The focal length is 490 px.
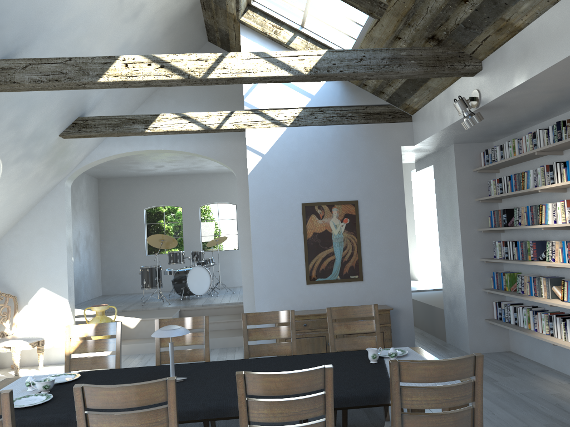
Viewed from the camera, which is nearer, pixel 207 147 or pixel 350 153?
pixel 350 153

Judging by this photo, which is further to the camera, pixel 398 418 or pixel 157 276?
pixel 157 276

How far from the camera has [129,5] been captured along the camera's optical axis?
522 cm

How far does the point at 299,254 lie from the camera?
633 centimetres

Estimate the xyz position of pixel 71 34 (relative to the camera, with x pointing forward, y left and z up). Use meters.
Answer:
(4.81, 2.08, 1.74)

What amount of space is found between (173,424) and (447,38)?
3.95m

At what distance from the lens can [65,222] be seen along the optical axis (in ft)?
24.2

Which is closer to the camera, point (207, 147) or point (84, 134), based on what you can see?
point (84, 134)

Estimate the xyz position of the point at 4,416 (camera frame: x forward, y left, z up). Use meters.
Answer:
(2.25, 1.28, -0.93)

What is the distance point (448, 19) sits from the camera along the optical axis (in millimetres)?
4248

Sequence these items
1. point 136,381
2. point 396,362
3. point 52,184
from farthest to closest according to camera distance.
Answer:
point 52,184 → point 136,381 → point 396,362

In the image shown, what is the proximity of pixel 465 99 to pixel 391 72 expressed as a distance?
78cm

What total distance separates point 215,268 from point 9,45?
8.86m

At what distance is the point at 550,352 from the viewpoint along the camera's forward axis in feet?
18.4

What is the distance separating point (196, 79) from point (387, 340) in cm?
378

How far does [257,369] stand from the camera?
339cm

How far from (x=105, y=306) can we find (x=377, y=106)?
510 cm

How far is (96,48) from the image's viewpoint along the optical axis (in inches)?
210

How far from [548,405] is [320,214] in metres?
3.21

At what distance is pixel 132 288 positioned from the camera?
12.4 meters

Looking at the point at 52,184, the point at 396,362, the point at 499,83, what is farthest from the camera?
the point at 52,184

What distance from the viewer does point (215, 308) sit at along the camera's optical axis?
9071 millimetres

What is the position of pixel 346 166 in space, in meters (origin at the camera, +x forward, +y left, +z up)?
(6.45, -0.80, 0.61)
